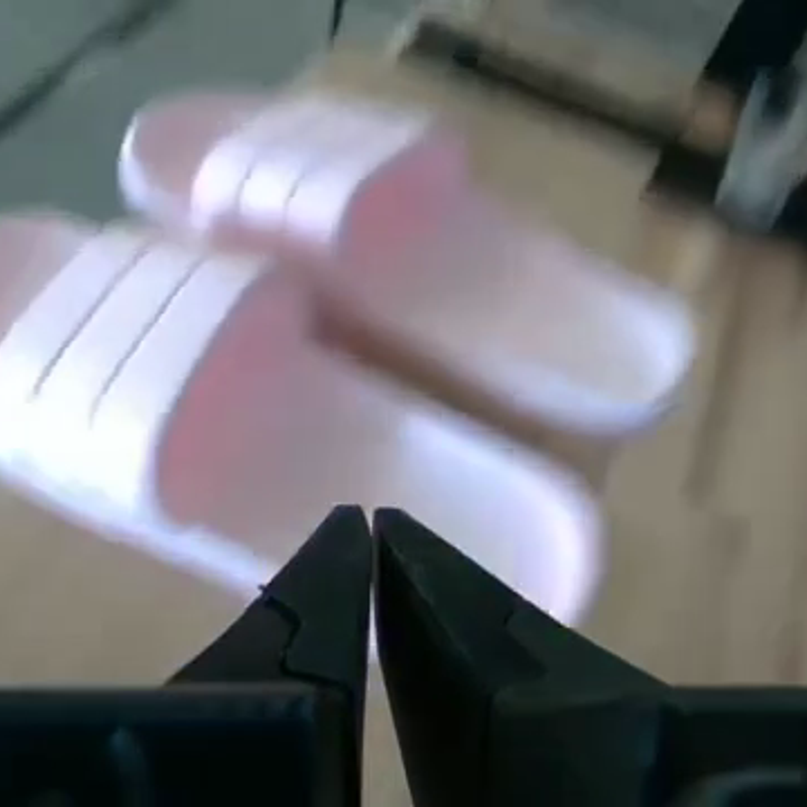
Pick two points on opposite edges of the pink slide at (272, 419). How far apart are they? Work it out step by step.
True size ≈ 9.3 cm
Opposite edges: (204, 575), (309, 335)
Size in pixels = √((309 - 204)² + (575 - 335)²) = 262 px
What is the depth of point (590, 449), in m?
0.470
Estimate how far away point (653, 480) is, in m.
0.460
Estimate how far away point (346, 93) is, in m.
0.415
